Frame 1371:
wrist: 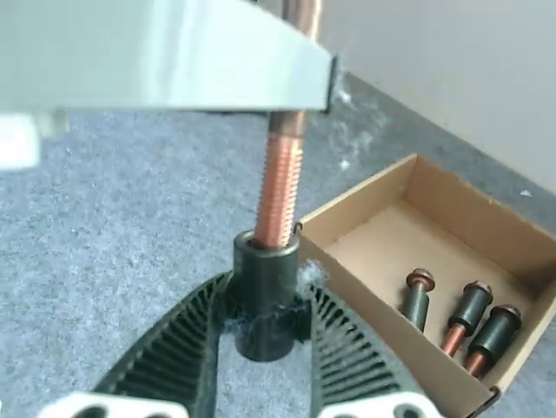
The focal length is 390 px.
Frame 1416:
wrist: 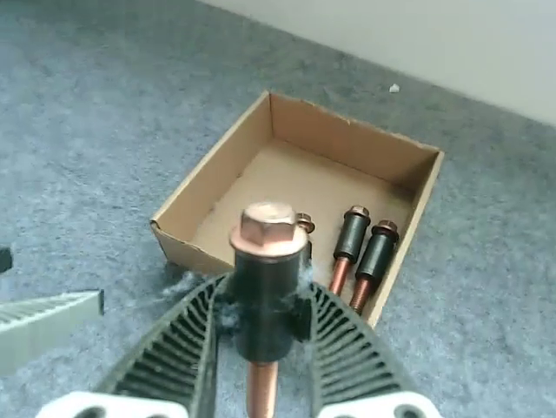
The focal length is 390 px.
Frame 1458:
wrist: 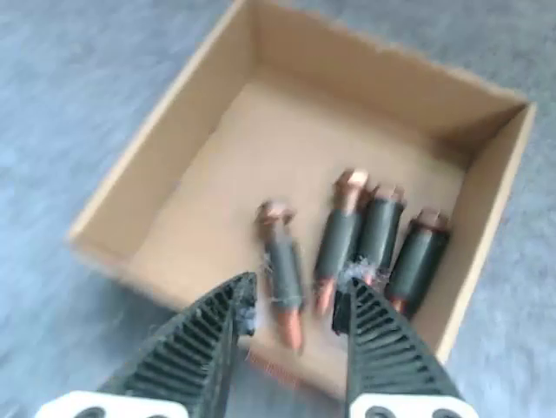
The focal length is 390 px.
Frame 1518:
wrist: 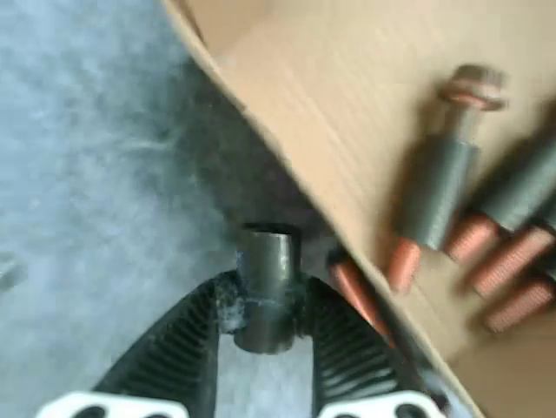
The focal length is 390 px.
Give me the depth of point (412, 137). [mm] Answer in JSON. {"answer_mm": 130}
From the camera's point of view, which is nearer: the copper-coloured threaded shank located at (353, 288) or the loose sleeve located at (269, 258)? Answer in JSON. {"answer": "loose sleeve"}
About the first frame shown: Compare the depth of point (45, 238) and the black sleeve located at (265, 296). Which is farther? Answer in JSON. {"answer": "point (45, 238)"}
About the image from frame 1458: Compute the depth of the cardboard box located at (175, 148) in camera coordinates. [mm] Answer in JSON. {"answer_mm": 196}
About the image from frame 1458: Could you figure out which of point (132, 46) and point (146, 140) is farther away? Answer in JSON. {"answer": "point (132, 46)"}
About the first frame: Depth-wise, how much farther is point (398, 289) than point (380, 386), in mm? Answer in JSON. {"answer_mm": 217}
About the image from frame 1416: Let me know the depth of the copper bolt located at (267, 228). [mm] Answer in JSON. {"answer_mm": 101}
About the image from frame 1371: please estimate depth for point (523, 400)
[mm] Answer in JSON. {"answer_mm": 249}
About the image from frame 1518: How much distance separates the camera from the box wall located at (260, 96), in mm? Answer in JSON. {"answer_mm": 123}
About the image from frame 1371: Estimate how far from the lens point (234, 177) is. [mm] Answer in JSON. {"answer_mm": 375}
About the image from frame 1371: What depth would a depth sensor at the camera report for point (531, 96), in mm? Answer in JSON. {"answer_mm": 410}
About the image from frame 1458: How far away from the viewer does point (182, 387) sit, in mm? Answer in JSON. {"answer_mm": 81}
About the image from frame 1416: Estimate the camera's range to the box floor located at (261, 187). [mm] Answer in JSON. {"answer_mm": 327}
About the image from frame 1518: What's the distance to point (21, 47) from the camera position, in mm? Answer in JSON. {"answer_mm": 117}
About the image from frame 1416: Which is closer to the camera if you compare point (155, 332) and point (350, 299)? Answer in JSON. {"answer": "point (155, 332)"}
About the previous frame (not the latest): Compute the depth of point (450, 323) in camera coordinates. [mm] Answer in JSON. {"answer_mm": 144}
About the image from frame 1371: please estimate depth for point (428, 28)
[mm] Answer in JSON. {"answer_mm": 472}
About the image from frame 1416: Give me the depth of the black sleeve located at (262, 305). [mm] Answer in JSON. {"answer_mm": 107}
